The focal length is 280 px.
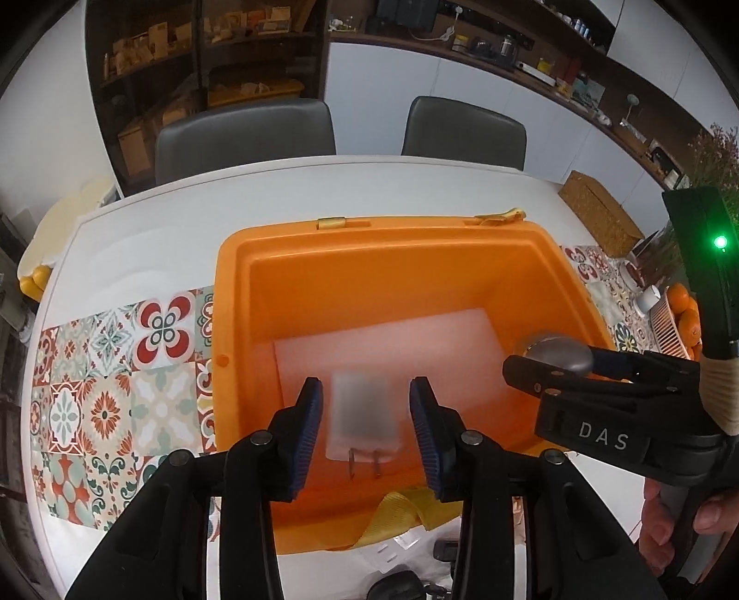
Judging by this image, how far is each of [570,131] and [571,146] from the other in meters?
0.117

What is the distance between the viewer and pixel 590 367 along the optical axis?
0.464ft

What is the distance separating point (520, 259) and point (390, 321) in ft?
0.513

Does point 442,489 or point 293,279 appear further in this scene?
point 293,279

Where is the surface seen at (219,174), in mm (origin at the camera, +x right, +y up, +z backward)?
(-283, 270, -448)

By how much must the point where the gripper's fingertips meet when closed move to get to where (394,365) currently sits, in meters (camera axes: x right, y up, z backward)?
(0.029, -0.019, -0.160)

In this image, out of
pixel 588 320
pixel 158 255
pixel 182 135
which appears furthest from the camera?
pixel 182 135

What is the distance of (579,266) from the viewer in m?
0.467

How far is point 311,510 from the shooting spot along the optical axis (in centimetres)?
11.6

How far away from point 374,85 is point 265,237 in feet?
3.010

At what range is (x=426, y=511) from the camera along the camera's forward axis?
0.097 metres

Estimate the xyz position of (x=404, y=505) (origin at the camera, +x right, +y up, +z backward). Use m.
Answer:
(0.016, -0.080, -0.099)

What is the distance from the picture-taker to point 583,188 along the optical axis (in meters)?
0.544

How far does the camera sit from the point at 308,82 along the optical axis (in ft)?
2.689

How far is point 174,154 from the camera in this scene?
0.406 meters

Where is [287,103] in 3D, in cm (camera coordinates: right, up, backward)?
(-15.8, 42.4, -44.0)

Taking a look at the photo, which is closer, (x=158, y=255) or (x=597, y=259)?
(x=158, y=255)

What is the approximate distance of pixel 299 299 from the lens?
0.233 meters

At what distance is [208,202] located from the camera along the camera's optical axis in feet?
1.334

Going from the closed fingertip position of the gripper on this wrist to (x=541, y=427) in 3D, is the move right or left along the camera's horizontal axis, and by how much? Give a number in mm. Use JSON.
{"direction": "right", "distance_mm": 72}

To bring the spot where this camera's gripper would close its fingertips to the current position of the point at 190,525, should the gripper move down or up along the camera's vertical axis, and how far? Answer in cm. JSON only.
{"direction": "down", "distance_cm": 1.7}

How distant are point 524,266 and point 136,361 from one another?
1.481ft

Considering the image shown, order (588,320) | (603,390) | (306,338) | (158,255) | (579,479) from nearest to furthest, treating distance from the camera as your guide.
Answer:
(579,479) → (603,390) → (588,320) → (306,338) → (158,255)

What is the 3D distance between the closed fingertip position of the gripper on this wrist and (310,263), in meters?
0.109

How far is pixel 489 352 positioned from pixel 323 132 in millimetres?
507

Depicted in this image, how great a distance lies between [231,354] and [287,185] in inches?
15.94

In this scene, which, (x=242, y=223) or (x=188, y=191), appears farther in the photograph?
(x=188, y=191)
